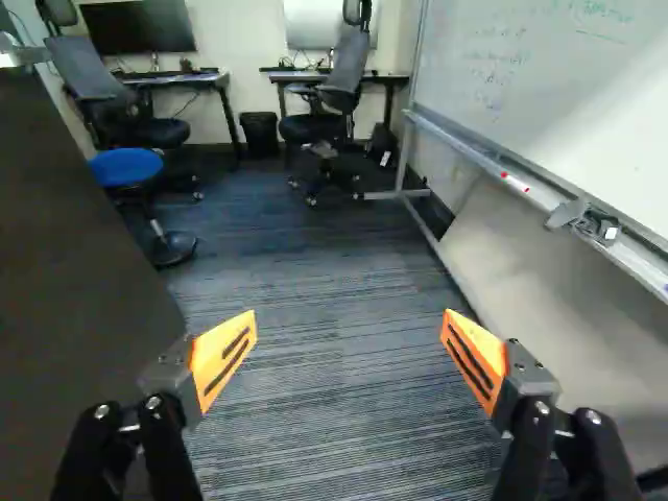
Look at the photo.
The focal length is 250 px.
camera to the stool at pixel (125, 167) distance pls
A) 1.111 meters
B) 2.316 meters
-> A
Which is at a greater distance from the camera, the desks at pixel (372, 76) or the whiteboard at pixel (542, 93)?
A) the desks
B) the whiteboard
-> A
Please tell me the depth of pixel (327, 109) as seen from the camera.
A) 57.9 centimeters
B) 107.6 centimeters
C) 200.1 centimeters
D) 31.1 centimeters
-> C
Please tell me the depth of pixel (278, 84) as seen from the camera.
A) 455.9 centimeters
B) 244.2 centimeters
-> B
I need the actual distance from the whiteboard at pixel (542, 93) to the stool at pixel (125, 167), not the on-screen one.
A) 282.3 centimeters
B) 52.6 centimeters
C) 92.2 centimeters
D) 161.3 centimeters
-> D
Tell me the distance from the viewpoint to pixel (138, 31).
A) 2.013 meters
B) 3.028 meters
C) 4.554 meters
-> A
